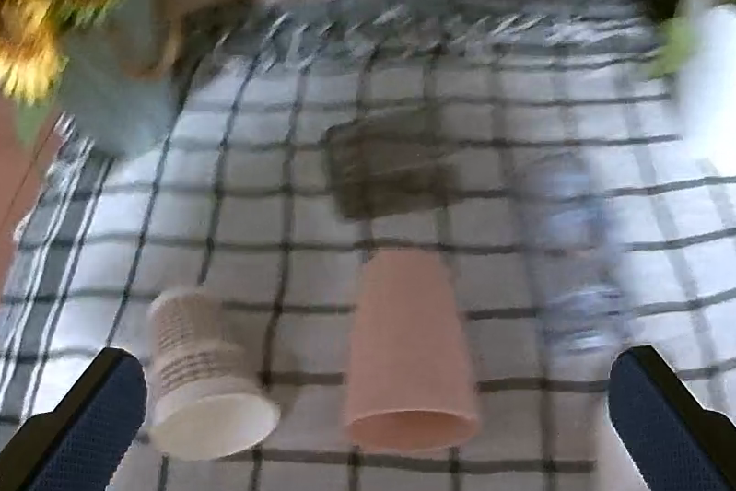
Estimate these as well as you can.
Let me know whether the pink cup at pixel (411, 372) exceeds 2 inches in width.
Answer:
yes
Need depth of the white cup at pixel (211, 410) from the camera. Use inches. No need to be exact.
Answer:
11
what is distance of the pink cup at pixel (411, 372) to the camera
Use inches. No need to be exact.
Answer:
11
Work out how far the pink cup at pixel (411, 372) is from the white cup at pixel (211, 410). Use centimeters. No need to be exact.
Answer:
11
